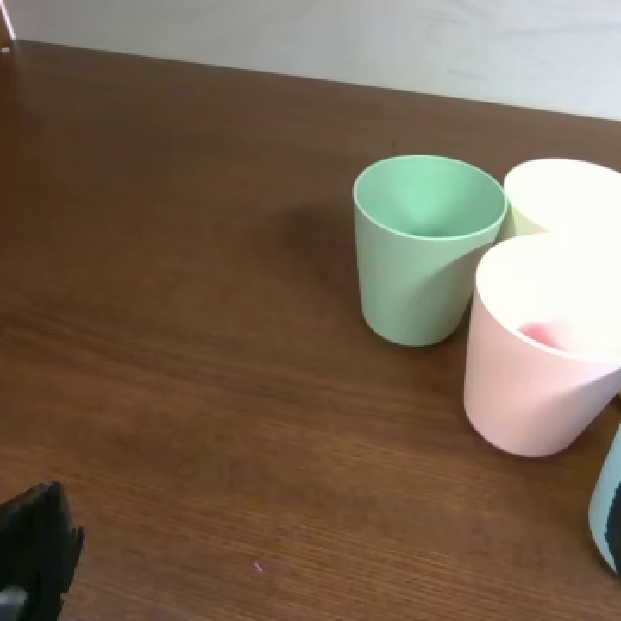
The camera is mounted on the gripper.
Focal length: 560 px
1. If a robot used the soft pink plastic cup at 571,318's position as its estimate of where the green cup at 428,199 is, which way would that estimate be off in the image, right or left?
Right
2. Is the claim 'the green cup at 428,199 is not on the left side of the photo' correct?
Yes
